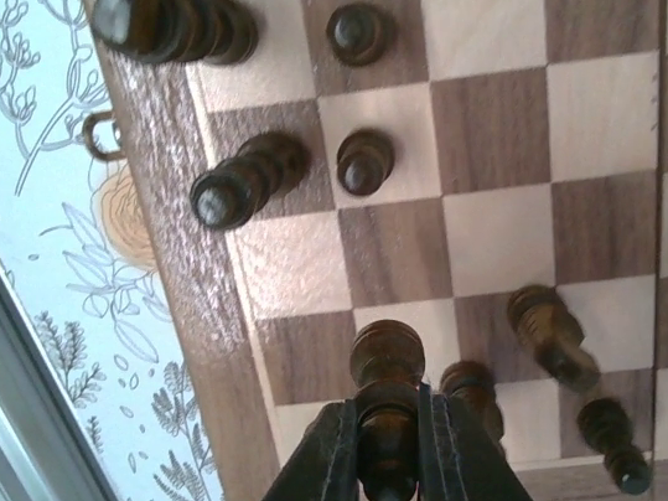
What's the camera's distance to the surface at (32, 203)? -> 187mm
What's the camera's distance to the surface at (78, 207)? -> 185mm
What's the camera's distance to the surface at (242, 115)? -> 144mm
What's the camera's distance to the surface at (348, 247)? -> 153mm
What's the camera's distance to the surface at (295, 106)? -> 142mm
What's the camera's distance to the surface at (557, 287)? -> 149mm
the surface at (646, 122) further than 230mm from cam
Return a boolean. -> false
